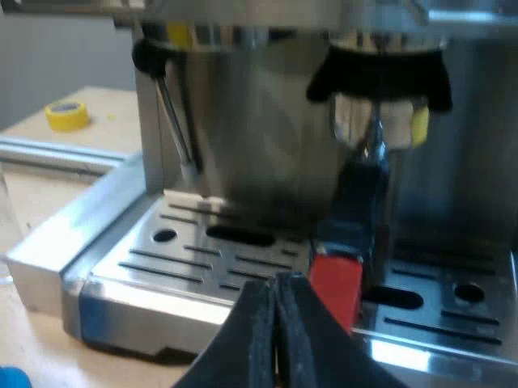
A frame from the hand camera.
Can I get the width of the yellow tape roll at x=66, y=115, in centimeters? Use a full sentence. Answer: For the yellow tape roll at x=66, y=115, the width is 5.6 cm.
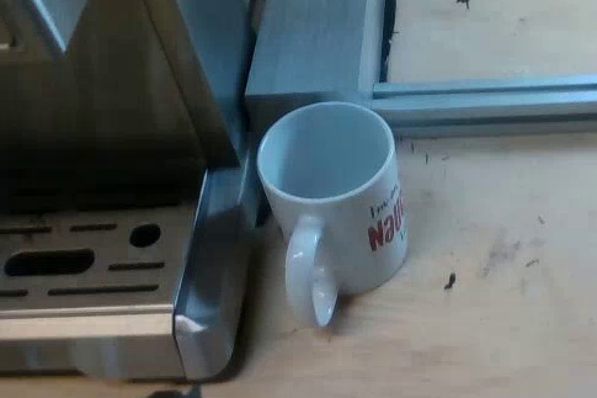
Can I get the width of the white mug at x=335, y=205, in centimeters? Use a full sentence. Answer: For the white mug at x=335, y=205, the width is 7.5 cm.
